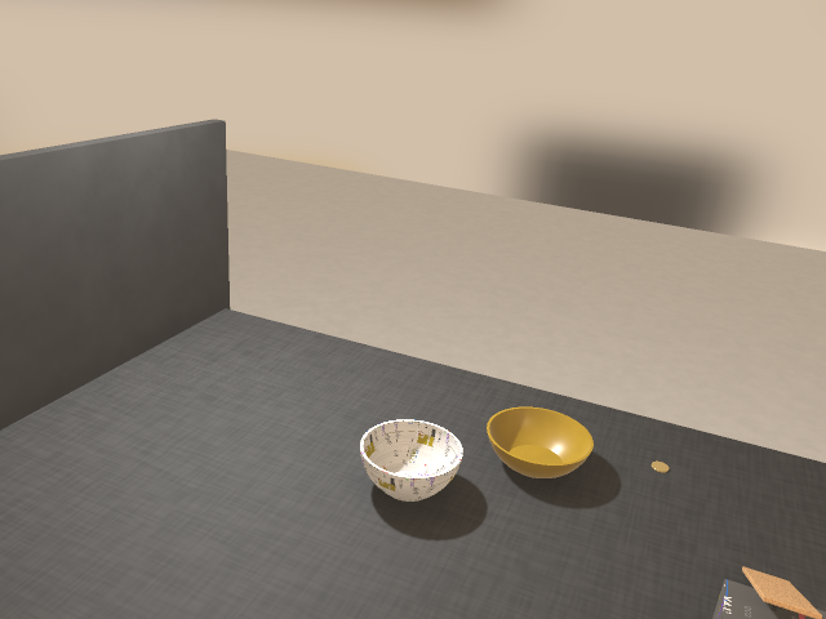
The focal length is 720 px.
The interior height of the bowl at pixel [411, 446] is 1.9 inches.
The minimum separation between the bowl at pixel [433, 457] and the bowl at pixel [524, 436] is 1.7 inches.
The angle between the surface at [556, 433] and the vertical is 37 degrees.
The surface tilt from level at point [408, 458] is 49 degrees.
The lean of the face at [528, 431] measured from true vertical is 41 degrees.
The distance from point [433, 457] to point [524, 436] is 5.1 inches.
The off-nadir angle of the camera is 67 degrees.
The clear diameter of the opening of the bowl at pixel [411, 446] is 4.0 inches.
